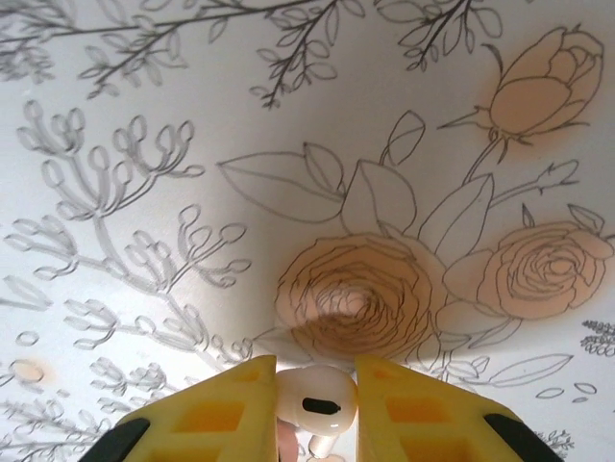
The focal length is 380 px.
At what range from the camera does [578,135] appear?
0.068 meters

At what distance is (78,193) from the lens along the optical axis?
7.9 cm

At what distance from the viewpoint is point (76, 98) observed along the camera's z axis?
0.230ft

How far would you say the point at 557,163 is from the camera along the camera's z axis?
0.071 meters

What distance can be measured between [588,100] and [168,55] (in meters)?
0.074

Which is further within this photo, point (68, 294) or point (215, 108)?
point (68, 294)

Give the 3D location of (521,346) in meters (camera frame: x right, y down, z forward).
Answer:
(0.052, 0.029, 0.092)

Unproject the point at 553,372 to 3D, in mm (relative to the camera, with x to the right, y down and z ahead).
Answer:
(63, 37, 96)

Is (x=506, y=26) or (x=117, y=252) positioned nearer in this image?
(x=506, y=26)

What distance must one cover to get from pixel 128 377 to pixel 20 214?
52 mm

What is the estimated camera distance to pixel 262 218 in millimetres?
80

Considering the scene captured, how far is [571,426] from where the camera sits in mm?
105

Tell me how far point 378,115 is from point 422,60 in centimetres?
1.2

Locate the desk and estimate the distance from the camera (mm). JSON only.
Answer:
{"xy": [145, 96], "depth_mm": 69}

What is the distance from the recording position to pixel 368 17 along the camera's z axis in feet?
0.201

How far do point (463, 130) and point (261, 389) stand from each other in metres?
0.062

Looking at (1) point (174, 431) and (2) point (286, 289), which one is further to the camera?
(2) point (286, 289)

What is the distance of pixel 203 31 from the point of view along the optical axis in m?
0.063
